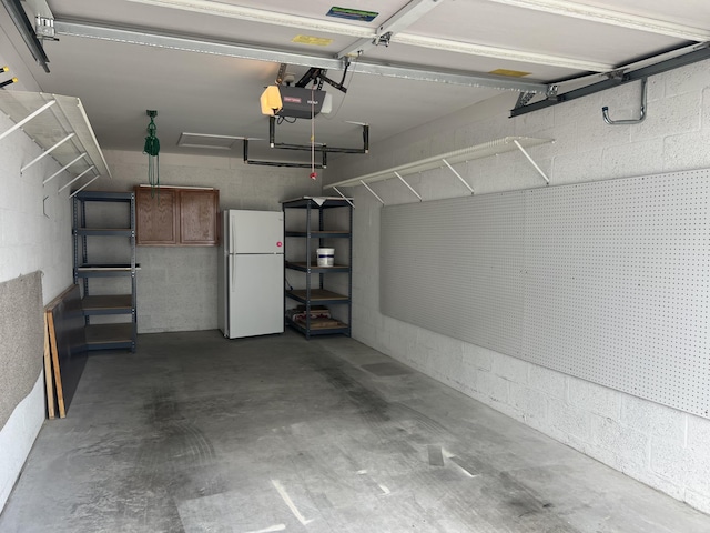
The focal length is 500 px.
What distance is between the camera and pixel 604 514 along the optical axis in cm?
248

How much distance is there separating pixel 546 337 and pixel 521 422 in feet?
2.34

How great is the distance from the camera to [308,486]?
2750 millimetres

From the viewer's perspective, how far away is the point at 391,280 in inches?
220

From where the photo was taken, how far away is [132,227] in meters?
5.74

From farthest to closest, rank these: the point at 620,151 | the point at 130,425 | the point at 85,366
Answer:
1. the point at 85,366
2. the point at 130,425
3. the point at 620,151

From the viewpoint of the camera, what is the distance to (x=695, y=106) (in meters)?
2.52

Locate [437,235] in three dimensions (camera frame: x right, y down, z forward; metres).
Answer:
(0.77, -0.28, 4.63)

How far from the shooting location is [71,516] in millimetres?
2434

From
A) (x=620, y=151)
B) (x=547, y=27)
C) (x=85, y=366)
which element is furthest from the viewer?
(x=85, y=366)

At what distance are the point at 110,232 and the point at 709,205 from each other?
5.57 m

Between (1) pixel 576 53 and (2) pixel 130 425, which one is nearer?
(1) pixel 576 53

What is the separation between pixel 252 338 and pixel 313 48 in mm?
4601

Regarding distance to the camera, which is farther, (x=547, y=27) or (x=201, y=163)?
(x=201, y=163)

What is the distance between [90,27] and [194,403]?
2.85m

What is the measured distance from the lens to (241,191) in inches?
289

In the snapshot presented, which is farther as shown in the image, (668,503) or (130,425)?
(130,425)

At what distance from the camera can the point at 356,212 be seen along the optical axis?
653 centimetres

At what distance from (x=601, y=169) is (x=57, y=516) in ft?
11.5

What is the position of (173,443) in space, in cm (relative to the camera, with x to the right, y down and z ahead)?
(-120, 117, 331)

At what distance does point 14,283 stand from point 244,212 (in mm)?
3820

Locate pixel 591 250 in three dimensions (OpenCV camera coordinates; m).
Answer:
(1.45, -0.10, 3.06)

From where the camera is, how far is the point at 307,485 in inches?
109
